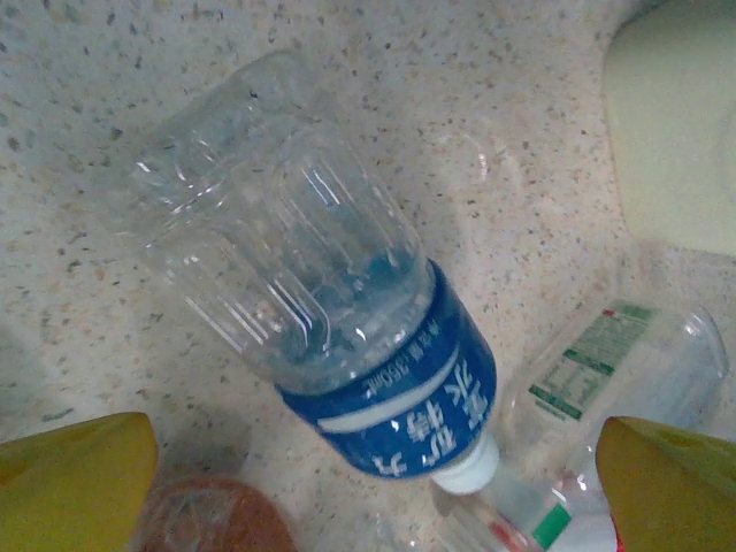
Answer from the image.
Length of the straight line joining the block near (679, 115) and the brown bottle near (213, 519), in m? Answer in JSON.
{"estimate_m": 0.244}
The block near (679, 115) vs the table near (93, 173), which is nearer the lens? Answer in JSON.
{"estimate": "table"}
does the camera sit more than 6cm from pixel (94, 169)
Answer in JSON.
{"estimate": true}
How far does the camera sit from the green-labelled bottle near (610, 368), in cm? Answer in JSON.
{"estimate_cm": 20.7}
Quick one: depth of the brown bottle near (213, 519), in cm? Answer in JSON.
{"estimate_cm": 14.1}
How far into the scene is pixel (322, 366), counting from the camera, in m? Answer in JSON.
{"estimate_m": 0.112}
